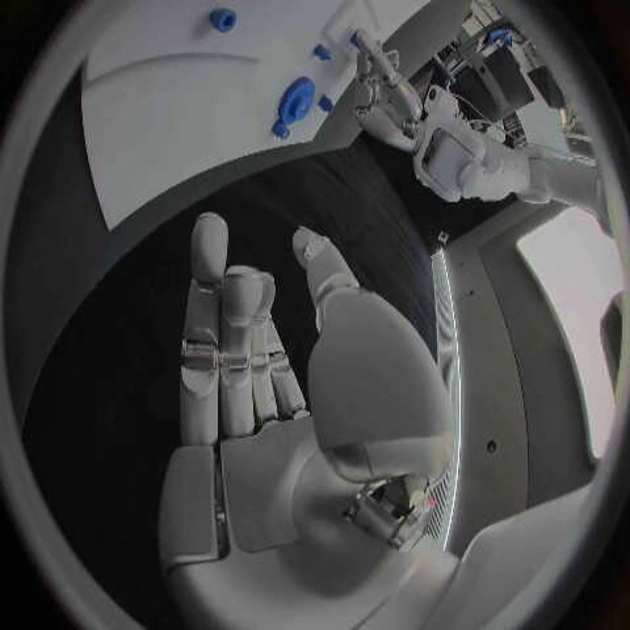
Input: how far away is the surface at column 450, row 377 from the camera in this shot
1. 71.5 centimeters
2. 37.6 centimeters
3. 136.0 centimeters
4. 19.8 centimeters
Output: 3.
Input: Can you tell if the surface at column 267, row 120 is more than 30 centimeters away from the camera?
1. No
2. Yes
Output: 1.
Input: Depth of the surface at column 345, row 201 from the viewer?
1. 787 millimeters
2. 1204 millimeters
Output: 2.
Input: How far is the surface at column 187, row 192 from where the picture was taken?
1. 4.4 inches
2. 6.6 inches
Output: 2.
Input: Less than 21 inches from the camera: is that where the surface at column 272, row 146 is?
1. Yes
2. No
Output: 1.
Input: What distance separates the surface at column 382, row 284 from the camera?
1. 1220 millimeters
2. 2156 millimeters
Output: 1.
